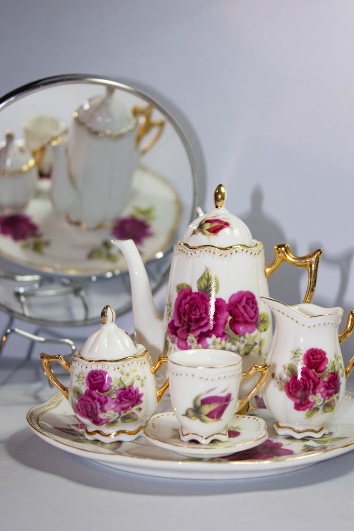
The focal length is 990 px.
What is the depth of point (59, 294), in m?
0.769
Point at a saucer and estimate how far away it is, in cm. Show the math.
Location: (214, 449)
Edges: (145, 436), (267, 437)
Size in the image = √((267 - 145)² + (437 - 436)²) = 122 px
True size ≈ 6.6 cm
Distance = focal length × true size / size in the image = 990 × 6.6 / 122 = 53.6 cm
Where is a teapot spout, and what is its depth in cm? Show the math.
Location: (143, 301)
Edges: (127, 239), (156, 358)
Size in the image = √((156 - 127)² + (358 - 239)²) = 122 px
True size ≈ 7.7 cm
Distance = focal length × true size / size in the image = 990 × 7.7 / 122 = 62.5 cm
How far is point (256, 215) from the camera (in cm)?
74.0
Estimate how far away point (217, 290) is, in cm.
57.7
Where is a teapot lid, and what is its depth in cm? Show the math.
Location: (218, 226)
Edges: (186, 229), (246, 225)
Size in the image = √((246 - 186)² + (229 - 225)²) = 60 px
True size ≈ 3.6 cm
Distance = focal length × true size / size in the image = 990 × 3.6 / 60 = 59.4 cm
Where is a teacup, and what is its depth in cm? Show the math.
Location: (208, 391)
Edges: (191, 440), (222, 350)
Size in the image = √((222 - 191)² + (440 - 350)²) = 95 px
True size ≈ 5.0 cm
Distance = focal length × true size / size in the image = 990 × 5.0 / 95 = 52.1 cm
